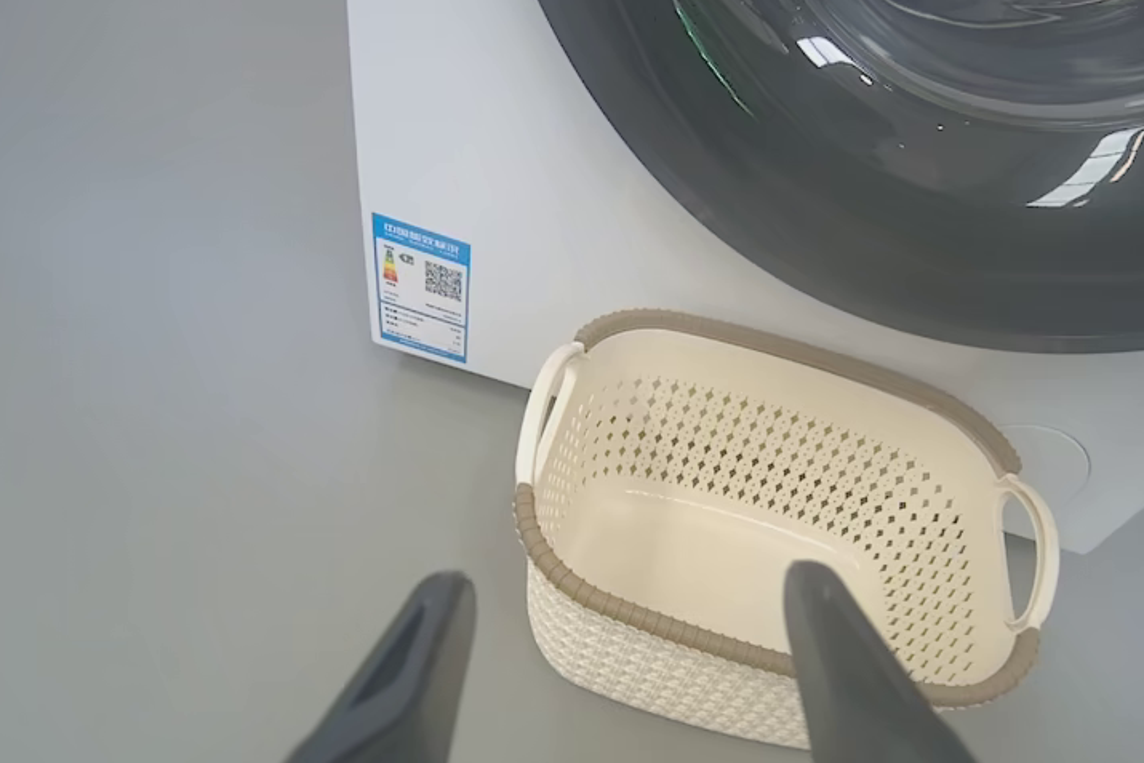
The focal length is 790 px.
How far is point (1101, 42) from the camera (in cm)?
35.0
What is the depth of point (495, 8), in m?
0.368
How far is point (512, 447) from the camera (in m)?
0.555
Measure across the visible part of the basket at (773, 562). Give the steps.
Actual size: about 23.4 cm
Edge pixels: (726, 732), (831, 354)
Size in the image = sqrt((831 - 726)^2 + (732 - 354)^2) = 392 px
